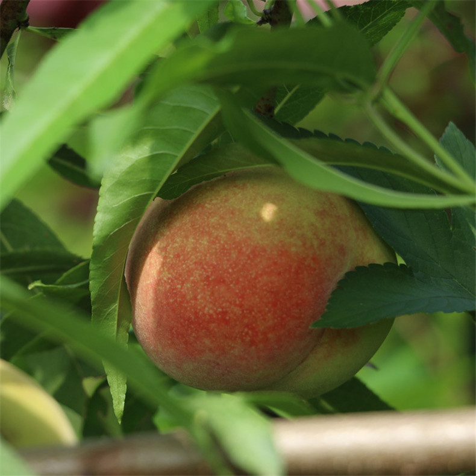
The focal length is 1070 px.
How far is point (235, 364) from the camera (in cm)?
27.4
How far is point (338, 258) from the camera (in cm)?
27.8
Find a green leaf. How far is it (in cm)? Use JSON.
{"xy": [133, 199], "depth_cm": 27.3}
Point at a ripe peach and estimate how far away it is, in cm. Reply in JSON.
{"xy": [250, 284], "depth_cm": 26.7}
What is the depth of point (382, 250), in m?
0.295
